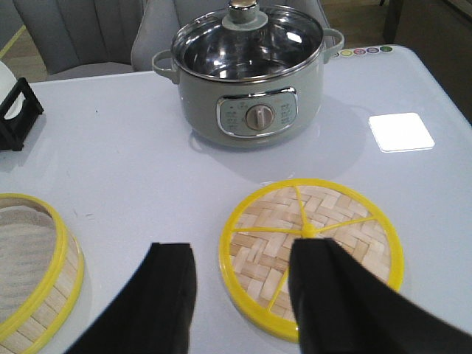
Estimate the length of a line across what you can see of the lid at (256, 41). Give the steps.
Real size ≈ 23.5 cm
Edge pixels: (172, 41), (321, 41)
Apparent size = 321 - 172 = 149 px
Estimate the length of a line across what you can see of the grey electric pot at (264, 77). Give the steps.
Real size ≈ 25.4 cm
Edge pixels: (172, 44), (320, 101)
Apparent size = sqrt((320 - 172)^2 + (101 - 44)^2) = 159 px
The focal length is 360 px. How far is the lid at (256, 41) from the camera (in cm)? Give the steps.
Distance = focal length * real size / apparent size = 360 * 23.5 / 149 = 56.8 cm
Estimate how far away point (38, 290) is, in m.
0.384
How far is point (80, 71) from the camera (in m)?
1.463
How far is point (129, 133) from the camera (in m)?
0.668
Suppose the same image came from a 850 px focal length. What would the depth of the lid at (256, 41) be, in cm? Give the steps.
Distance = focal length * real size / apparent size = 850 * 23.5 / 149 = 134.1 cm
